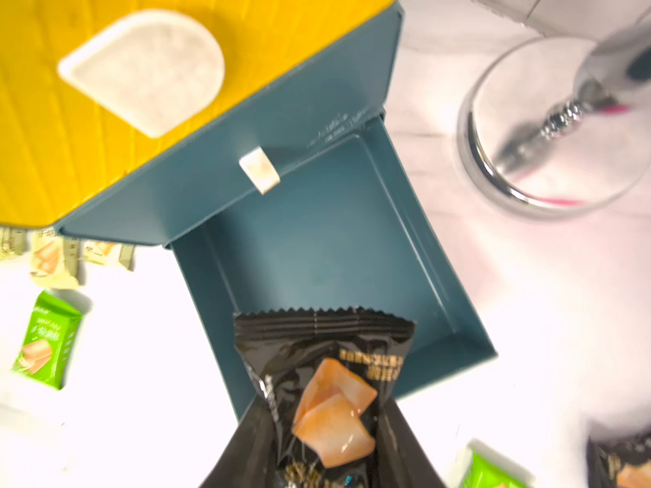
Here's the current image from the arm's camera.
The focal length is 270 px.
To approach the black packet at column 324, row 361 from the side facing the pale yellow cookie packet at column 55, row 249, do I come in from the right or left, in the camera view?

Left

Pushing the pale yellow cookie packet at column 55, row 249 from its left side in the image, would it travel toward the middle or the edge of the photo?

The middle

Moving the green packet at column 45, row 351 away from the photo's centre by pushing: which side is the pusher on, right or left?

Right

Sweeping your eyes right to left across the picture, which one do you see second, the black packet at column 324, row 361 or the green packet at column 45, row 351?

The green packet

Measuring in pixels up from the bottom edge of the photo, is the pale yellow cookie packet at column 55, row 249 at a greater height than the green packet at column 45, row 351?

Yes

